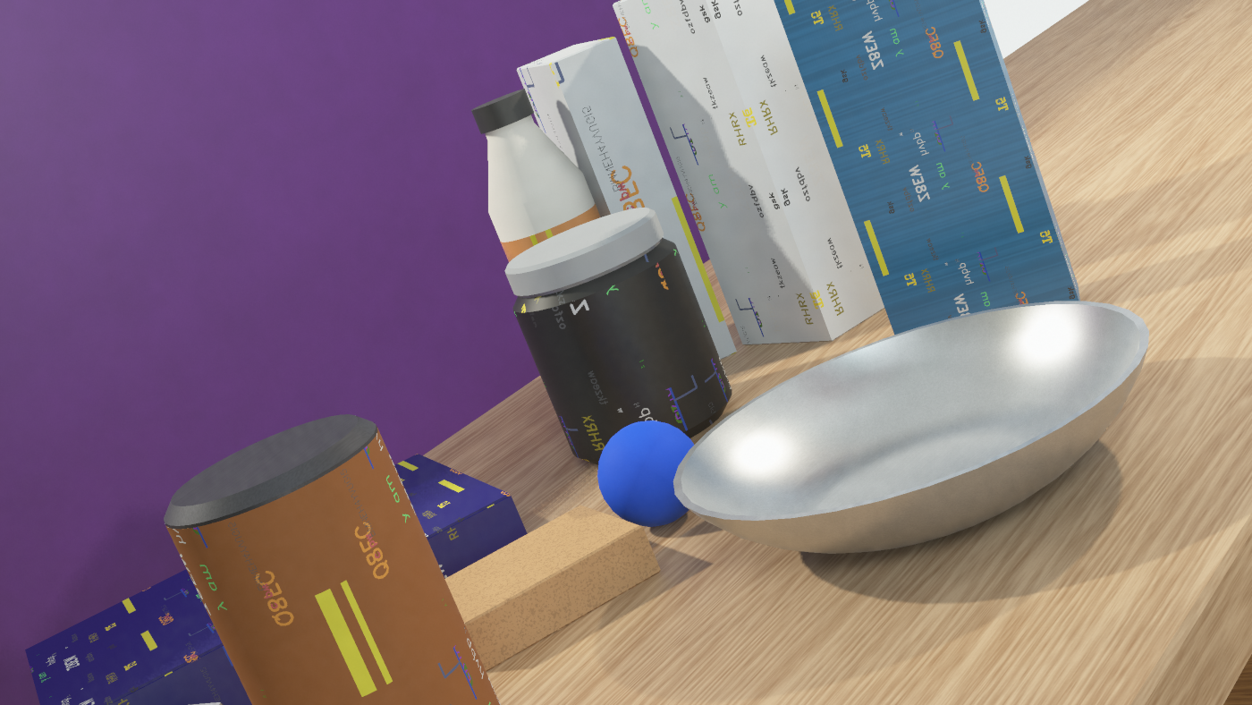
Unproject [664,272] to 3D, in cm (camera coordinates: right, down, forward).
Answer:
(1.7, -3.7, 75.6)

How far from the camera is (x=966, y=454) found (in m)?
0.61

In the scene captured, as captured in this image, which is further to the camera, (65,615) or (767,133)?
(65,615)

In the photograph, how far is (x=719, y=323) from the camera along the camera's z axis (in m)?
0.88

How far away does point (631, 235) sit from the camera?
748 millimetres

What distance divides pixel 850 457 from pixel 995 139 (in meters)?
0.17

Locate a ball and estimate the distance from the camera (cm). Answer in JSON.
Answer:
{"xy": [643, 472], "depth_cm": 64.7}

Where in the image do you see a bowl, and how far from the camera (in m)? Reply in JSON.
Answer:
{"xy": [917, 429], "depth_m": 0.642}

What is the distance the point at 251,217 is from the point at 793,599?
28.59 inches

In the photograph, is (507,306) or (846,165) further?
(507,306)

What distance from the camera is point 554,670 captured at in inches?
22.52

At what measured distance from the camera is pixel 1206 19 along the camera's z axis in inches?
51.06

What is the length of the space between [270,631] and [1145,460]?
0.29m

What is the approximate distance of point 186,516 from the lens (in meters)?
0.46

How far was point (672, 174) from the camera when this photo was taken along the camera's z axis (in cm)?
153.4

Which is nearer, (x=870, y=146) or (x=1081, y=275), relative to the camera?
(x=870, y=146)

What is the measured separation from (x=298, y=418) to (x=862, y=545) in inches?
28.47

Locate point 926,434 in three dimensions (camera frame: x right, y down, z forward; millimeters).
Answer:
(117, 32, 638)

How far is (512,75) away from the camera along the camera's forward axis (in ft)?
4.58
